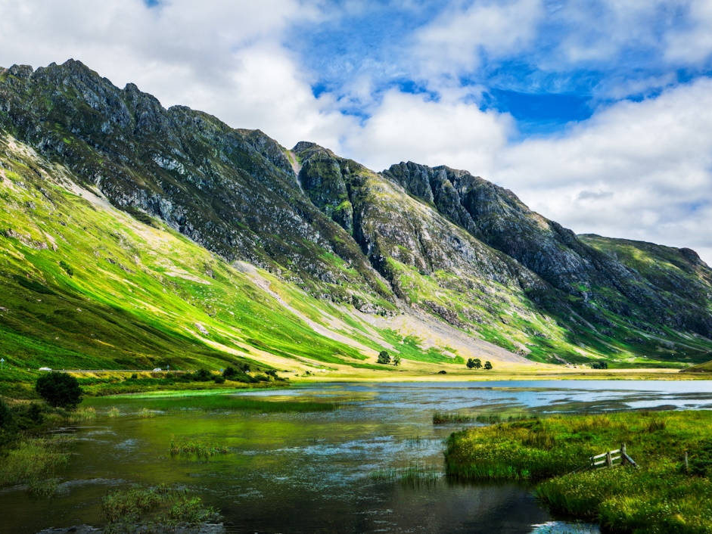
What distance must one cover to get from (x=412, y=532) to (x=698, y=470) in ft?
57.1

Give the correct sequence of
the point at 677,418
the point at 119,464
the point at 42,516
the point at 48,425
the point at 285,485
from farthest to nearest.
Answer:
the point at 48,425 → the point at 677,418 → the point at 119,464 → the point at 285,485 → the point at 42,516

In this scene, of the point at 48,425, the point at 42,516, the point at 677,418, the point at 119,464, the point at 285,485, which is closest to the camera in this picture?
the point at 42,516

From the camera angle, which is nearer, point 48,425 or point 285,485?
point 285,485

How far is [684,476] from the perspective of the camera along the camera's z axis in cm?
2629

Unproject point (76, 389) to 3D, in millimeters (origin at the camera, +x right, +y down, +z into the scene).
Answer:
(-42320, 18646, 76471)

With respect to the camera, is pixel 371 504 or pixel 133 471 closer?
pixel 371 504

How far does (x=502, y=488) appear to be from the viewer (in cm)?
3220

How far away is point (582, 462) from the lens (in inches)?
1368

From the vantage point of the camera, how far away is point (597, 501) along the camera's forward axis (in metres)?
25.1

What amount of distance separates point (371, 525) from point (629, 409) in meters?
66.7

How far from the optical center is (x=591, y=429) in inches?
1826

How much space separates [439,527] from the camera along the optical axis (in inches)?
977

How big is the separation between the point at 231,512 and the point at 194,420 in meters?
44.5

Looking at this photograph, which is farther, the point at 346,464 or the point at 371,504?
the point at 346,464

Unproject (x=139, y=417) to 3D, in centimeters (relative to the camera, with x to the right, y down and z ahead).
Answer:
(-3093, 2168, 7179)

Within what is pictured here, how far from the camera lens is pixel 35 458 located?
1550 inches

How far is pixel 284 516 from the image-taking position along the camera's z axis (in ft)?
89.4

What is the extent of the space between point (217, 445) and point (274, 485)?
18007 mm

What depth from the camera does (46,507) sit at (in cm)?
2865

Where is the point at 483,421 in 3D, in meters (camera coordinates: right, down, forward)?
(17.16, 20.81, 63.95)

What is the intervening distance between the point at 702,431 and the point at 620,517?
2453cm

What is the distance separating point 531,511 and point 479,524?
379 cm
